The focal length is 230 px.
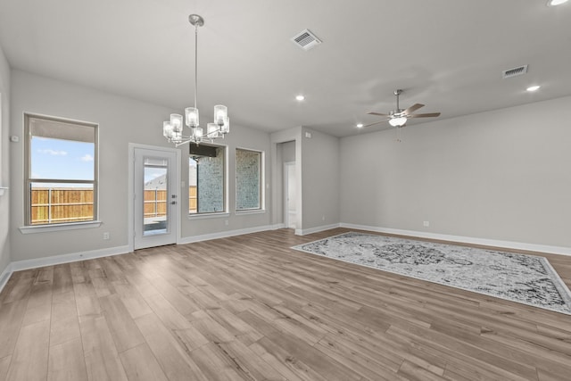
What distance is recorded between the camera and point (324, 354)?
1687mm

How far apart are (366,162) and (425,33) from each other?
15.4 ft

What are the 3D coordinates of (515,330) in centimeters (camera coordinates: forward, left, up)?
(200, -200, -122)

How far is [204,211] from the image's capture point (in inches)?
230

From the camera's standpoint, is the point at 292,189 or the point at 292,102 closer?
the point at 292,102

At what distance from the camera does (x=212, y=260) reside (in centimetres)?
397

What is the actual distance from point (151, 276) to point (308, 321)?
2.40 m

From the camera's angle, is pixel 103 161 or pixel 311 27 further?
pixel 103 161

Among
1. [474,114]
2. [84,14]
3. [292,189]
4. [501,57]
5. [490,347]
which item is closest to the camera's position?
[490,347]

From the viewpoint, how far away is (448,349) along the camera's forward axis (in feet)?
5.73

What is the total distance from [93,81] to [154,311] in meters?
3.89

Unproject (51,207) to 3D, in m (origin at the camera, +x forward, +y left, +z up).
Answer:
(3.81, 3.90, -0.28)

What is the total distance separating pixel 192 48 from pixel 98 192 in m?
3.12

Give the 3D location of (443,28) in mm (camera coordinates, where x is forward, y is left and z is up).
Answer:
(2561, -1770, 1815)

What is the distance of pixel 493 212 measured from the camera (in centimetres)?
509

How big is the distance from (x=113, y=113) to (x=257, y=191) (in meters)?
3.92

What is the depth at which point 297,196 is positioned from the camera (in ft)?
21.4

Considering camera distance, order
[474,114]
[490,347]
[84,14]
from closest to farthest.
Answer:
1. [490,347]
2. [84,14]
3. [474,114]

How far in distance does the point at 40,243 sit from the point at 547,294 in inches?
276

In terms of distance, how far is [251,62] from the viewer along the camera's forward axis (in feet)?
10.7

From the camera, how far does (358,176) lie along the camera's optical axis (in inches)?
288

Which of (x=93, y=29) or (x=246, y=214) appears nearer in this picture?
(x=93, y=29)

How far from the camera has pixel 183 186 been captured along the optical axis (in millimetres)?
5258
